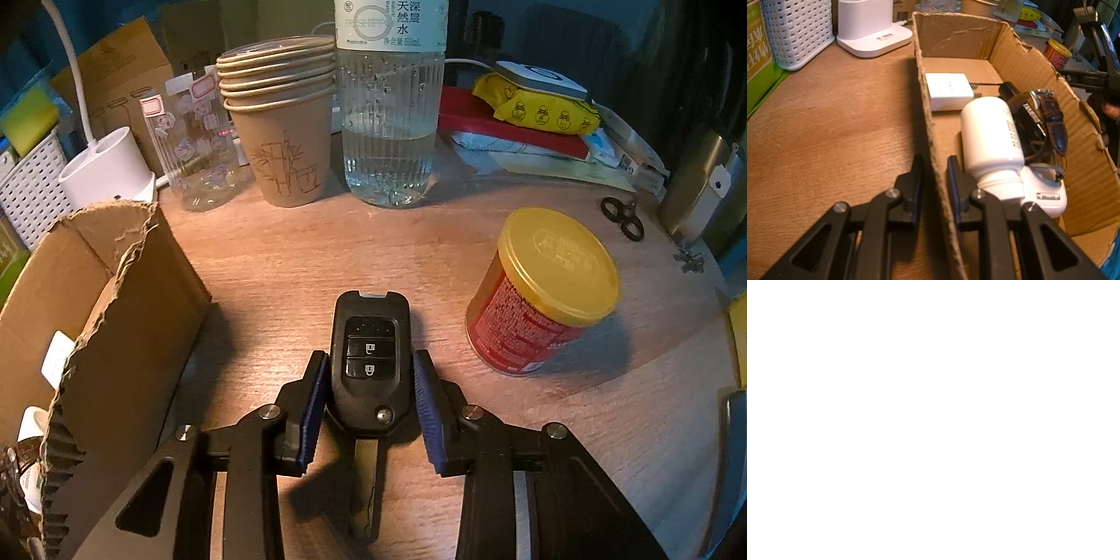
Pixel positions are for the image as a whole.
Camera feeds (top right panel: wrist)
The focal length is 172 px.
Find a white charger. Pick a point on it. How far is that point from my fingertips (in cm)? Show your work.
Where the fingertips would meet: at (932, 163), depth ≈ 13.1 cm
White charger: at (948, 91), depth ≈ 15.0 cm
Ahead = object depth - fingertip depth = 15.0 - 13.1 = 1.9 cm
Right of the fingertips ≈ 1.4 cm
Down from the fingertips ≈ -5.8 cm
Total distance = √(ahead² + right² + down²) = √(1.9² + 1.4² + (-5.8)²) = 6.3 cm
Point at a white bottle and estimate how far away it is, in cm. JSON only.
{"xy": [990, 133], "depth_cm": 10.6}
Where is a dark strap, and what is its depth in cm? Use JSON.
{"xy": [1050, 113], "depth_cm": 9.5}
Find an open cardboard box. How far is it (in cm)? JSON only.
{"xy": [957, 29], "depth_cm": 19.5}
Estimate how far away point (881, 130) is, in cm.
14.3
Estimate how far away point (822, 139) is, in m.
0.125
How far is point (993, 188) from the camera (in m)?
0.090
